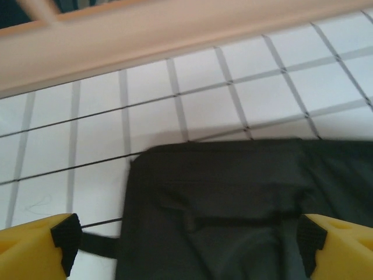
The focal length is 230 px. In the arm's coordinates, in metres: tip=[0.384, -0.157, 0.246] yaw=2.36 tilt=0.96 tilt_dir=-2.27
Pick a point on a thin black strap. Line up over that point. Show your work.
Thin black strap: pixel (96, 241)
Spot straight below the gripper: (207, 253)
Error right in the image ≈ -0.157 m
Error up in the image ≈ 0.015 m
Image right, in the arm's axes = (cos(yaw), sin(yaw)) = (cos(2.36), sin(2.36)) = (-0.710, 0.704)
Image up, in the arm's axes = (-sin(yaw), cos(yaw)) = (-0.704, -0.710)
Move = error right × image right + error up × image up = -0.157 × (-0.710, 0.704) + 0.015 × (-0.704, -0.710) = (0.101, -0.121) m
Goal = tip + move = (0.384, -0.157) + (0.101, -0.121) = (0.485, -0.278) m
Length of the move = √(0.101² + (-0.121)²) = 0.158 m
Lined up before moving (within 0.02 m)? 0.158 ≥ 0.02, so no
